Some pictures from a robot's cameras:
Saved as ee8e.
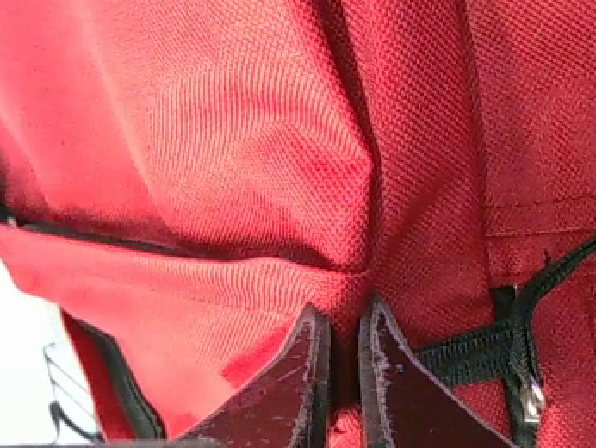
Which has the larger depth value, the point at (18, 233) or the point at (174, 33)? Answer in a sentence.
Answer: As for the point at (18, 233) and the point at (174, 33), the farther away is the point at (18, 233).
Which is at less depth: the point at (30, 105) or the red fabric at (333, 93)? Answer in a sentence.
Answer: Of the red fabric at (333, 93) and the point at (30, 105), the one nearer the lens is the red fabric at (333, 93).
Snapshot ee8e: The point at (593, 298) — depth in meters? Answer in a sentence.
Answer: The camera's distance to the point at (593, 298) comes out to 0.139 m.
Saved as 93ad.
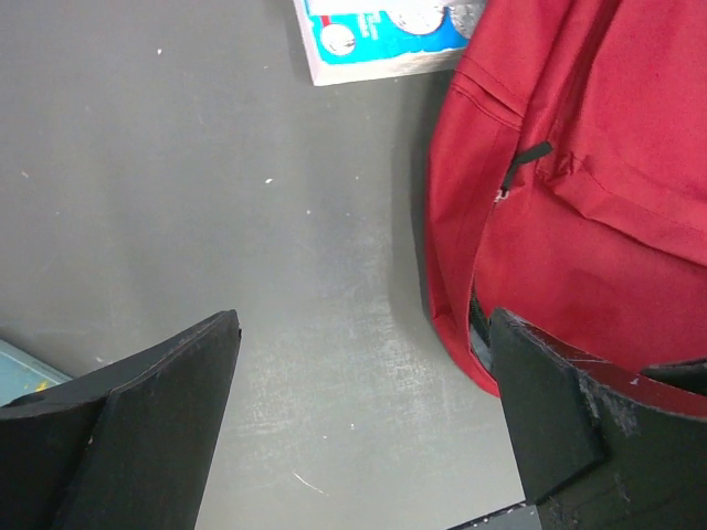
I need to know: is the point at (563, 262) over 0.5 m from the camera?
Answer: Nope.
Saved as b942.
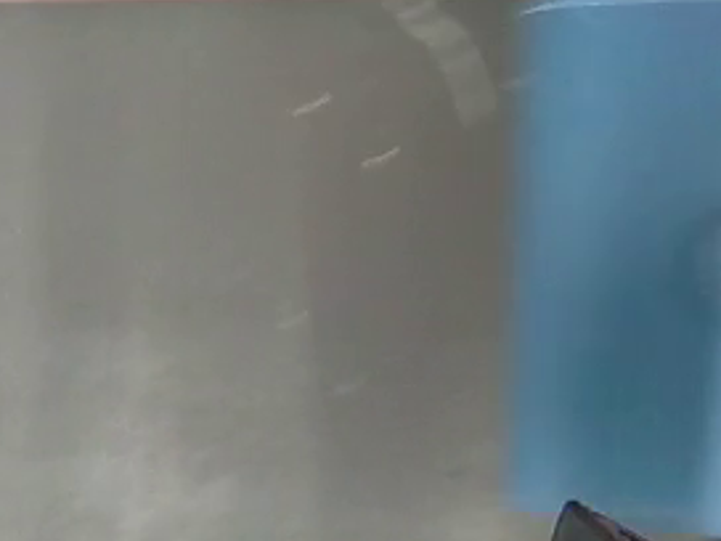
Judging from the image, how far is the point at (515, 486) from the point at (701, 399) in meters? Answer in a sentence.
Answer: The distance from the point at (515, 486) to the point at (701, 399) is 0.047 m.
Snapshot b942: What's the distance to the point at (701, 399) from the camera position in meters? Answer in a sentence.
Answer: Relative to the camera, the point at (701, 399) sits at a depth of 0.202 m.
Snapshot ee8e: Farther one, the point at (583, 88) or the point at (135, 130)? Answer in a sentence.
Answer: Depth comparison of the point at (583, 88) and the point at (135, 130): the farther is the point at (135, 130).
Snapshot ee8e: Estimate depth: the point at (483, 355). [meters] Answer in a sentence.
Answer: The photo places the point at (483, 355) at a depth of 0.137 m.
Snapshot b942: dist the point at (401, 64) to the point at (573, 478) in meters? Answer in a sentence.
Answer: The direct distance between the point at (401, 64) and the point at (573, 478) works out to 0.099 m.
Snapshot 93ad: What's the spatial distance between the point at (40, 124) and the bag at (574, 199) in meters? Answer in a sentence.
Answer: Taking depth into account, the point at (40, 124) and the bag at (574, 199) are 0.366 m apart.
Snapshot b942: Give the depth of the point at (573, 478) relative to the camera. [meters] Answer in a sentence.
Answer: The point at (573, 478) sits 0.211 m from the camera.
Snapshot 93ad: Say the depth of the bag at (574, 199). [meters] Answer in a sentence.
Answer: From the look of it, the bag at (574, 199) is 0.327 m from the camera.
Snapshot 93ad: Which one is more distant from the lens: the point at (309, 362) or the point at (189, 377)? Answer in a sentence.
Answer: Of the point at (309, 362) and the point at (189, 377), the more distant from the viewpoint is the point at (309, 362).
